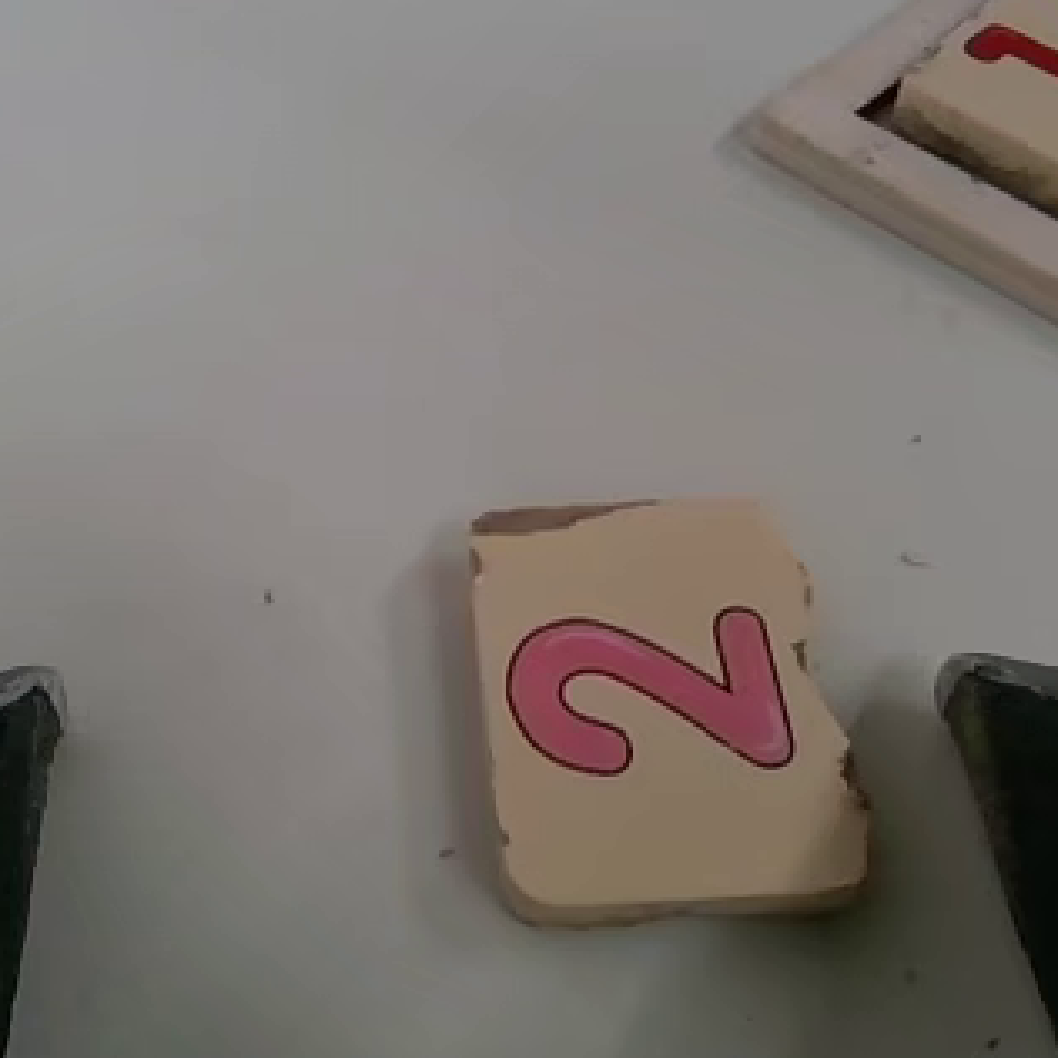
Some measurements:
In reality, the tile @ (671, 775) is 1.0 in wide.
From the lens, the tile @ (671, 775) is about 3.9 in away.
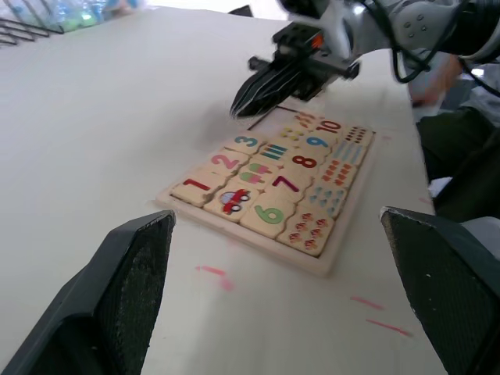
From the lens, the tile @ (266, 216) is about 8.3 in away.
